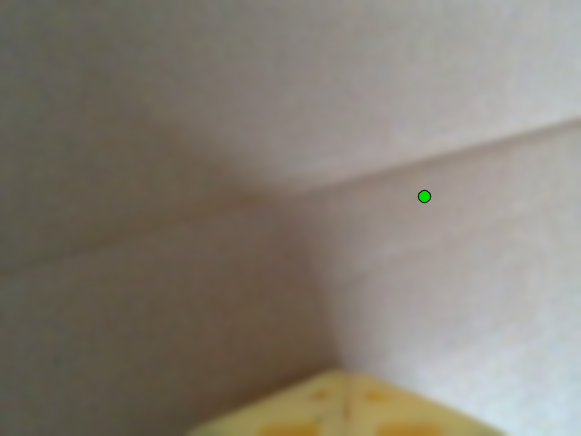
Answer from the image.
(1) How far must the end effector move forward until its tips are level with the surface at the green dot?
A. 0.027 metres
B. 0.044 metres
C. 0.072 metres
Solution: A
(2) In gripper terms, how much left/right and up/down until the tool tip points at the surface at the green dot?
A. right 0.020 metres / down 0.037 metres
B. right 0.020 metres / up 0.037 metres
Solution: B
